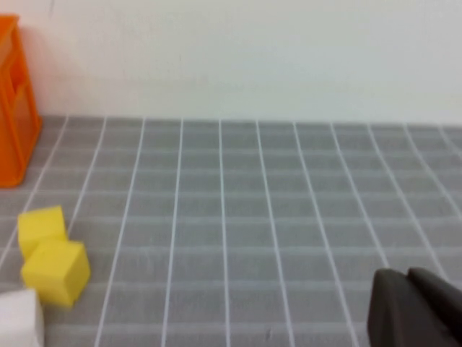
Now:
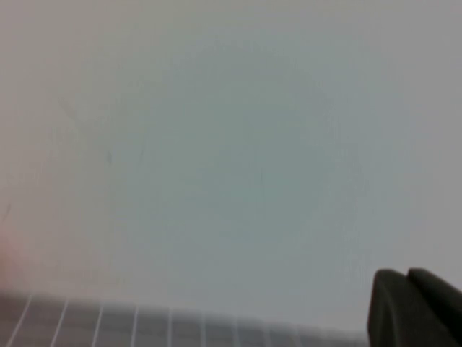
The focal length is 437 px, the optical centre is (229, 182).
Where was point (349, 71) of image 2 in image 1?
out of view
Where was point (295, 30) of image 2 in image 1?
out of view
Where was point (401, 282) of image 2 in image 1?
on the gripper
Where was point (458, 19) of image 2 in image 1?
out of view
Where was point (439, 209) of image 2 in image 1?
out of view
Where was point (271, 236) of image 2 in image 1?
out of view
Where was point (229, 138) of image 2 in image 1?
out of view
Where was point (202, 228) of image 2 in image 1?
out of view
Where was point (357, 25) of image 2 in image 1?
out of view
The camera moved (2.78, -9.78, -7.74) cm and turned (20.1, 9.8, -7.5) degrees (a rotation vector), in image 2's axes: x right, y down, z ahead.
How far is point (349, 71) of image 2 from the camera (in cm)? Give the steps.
Same point in image 1: out of view, so can't triangulate
Estimated depth: about 52.8 cm
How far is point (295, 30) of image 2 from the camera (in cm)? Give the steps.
Same point in image 1: out of view, so can't triangulate
Estimated depth: about 50.1 cm
